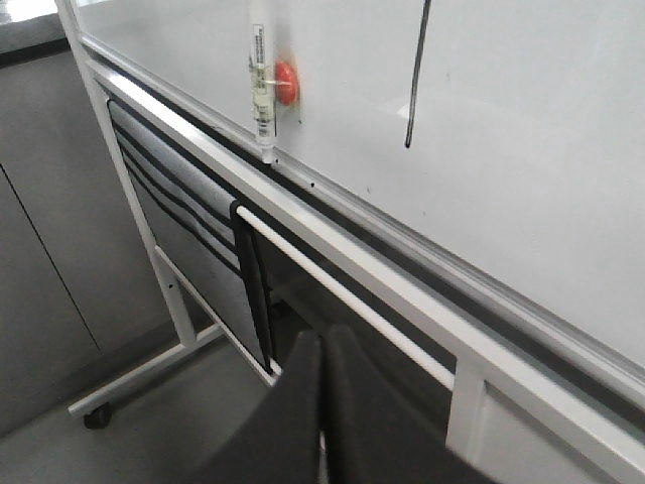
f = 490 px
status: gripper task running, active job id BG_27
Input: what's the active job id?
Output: BG_27
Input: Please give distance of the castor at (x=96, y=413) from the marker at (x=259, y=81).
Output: The distance from the castor at (x=96, y=413) to the marker at (x=259, y=81) is 114.8cm.
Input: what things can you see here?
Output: there's a white board on a metal frame, a pen-like object with a red blob beside it, a small black wheel, and dark gripper parts at the bottom.
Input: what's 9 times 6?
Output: 54
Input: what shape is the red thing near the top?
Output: it's a rounded, oval shape.
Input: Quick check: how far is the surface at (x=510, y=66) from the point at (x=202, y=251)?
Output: Taking depth into account, the surface at (x=510, y=66) and the point at (x=202, y=251) are 57.0cm apart.
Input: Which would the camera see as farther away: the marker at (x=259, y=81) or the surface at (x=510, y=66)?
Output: Of the marker at (x=259, y=81) and the surface at (x=510, y=66), the more distant from the viewpoint is the marker at (x=259, y=81).
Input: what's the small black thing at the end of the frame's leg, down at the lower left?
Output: a castor wheel
